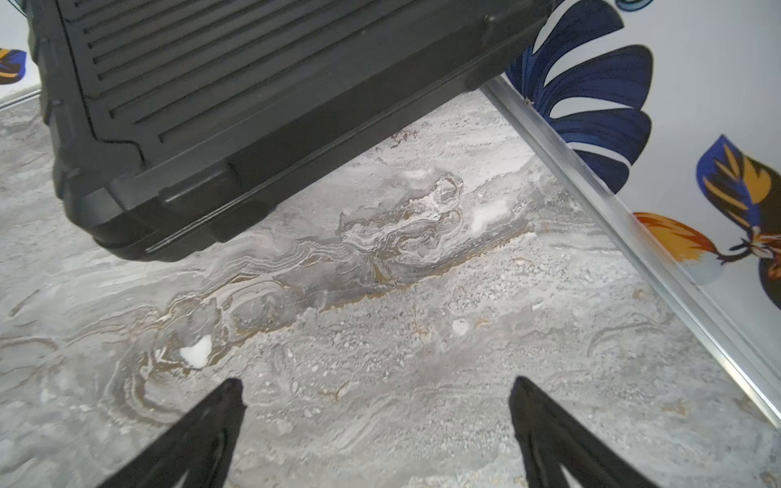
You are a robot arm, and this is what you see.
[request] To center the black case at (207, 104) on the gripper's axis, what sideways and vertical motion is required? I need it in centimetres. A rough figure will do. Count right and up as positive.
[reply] -10, 8
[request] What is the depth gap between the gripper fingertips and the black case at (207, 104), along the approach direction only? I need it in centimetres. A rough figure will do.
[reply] 11
